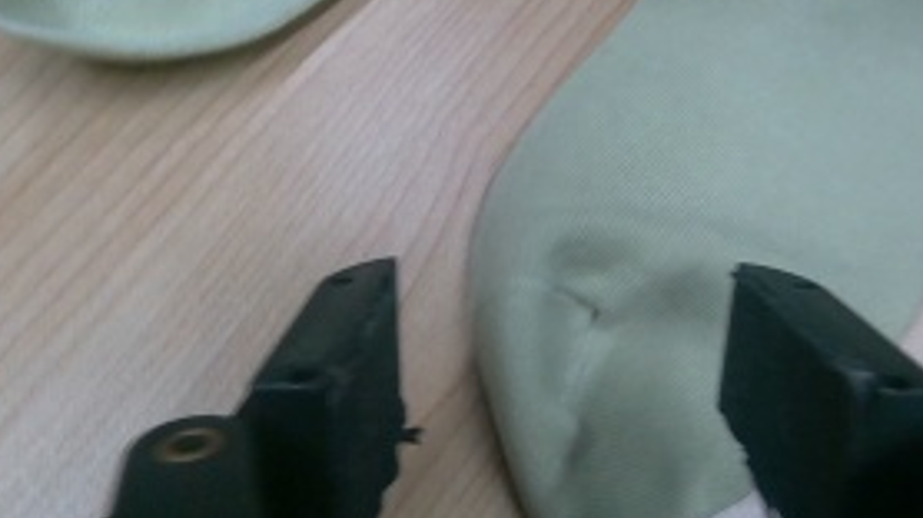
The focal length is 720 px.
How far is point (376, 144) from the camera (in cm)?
13.9
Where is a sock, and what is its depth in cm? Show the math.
Pixel: (775, 127)
Edge pixels: (605, 42), (914, 309)
Size in the image = sqrt((914 - 605)^2 + (309 - 42)^2) = 408 px
Actual size ≈ 7.9 cm
Distance from the camera = focal length * actual size / size in the image = 720 * 7.9 / 408 = 13.9 cm
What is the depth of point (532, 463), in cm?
11.3
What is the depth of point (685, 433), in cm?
10.2
